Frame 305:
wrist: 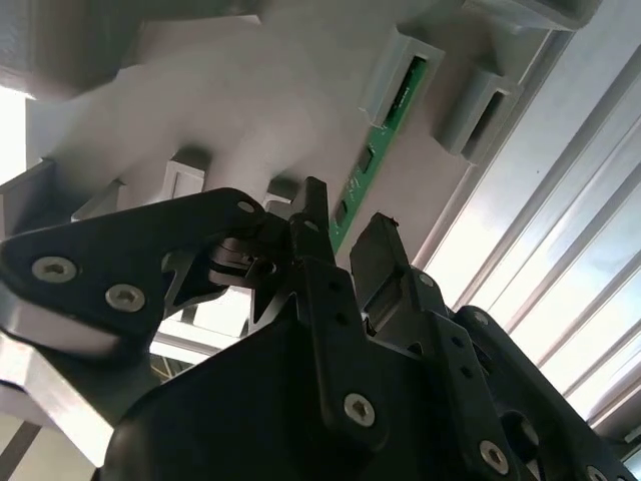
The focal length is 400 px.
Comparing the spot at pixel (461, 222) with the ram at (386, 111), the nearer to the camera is the ram at (386, 111).
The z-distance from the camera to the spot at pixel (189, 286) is 10 centimetres.
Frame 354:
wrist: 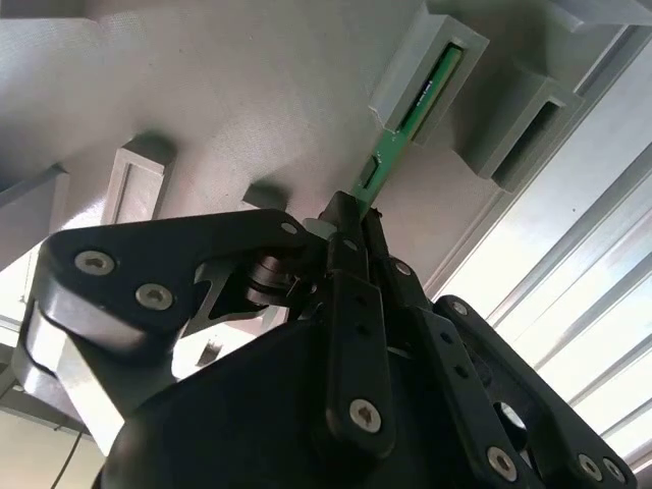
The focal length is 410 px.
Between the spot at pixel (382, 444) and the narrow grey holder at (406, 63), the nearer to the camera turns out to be the spot at pixel (382, 444).
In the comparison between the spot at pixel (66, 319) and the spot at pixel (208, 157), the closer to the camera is the spot at pixel (66, 319).
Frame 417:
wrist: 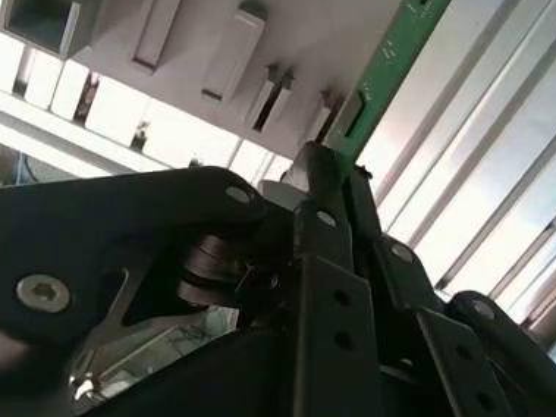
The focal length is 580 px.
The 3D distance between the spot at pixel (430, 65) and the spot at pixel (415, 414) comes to 29 centimetres.
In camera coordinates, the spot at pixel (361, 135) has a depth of 16 centimetres.
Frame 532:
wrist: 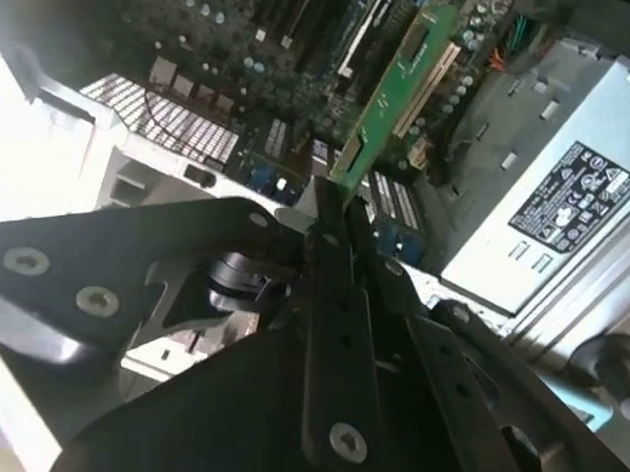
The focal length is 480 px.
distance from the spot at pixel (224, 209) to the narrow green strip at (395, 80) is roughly 8 centimetres
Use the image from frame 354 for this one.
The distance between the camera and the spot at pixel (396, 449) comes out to 7 centimetres.
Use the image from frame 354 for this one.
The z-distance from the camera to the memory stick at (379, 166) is 15 centimetres.
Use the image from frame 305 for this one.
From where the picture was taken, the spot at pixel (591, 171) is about 20 centimetres away.
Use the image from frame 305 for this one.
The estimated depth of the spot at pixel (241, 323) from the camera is 26 centimetres.
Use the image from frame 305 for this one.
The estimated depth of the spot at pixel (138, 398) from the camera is 7 centimetres.
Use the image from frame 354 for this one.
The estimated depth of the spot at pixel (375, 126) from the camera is 15 centimetres.
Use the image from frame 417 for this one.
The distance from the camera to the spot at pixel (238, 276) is 12 centimetres.
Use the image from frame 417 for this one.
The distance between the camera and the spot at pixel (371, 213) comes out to 15 centimetres.
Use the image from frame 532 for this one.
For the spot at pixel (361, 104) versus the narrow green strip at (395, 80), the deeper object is the spot at pixel (361, 104).
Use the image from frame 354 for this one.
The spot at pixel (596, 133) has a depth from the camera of 15 centimetres.
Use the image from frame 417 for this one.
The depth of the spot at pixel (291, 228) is 12 centimetres.
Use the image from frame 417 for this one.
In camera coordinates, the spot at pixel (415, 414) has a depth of 9 centimetres.
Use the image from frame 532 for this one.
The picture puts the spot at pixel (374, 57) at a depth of 40 centimetres.
